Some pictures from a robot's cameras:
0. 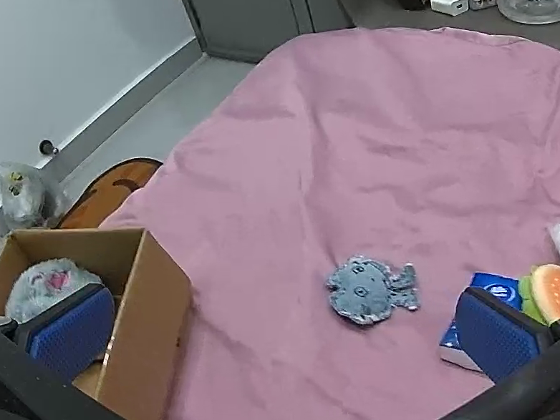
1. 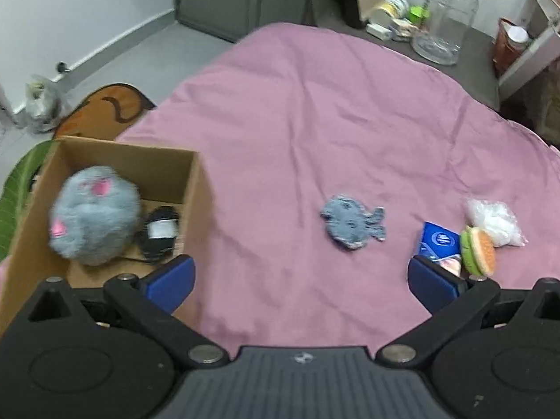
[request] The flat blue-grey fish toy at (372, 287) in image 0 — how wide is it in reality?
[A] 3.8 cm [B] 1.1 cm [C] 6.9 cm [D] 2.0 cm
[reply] [C] 6.9 cm
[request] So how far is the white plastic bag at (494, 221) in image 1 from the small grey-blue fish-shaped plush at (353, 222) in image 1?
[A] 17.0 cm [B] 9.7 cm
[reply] [A] 17.0 cm
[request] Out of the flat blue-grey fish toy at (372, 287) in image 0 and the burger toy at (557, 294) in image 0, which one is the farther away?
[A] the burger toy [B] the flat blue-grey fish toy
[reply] [B] the flat blue-grey fish toy
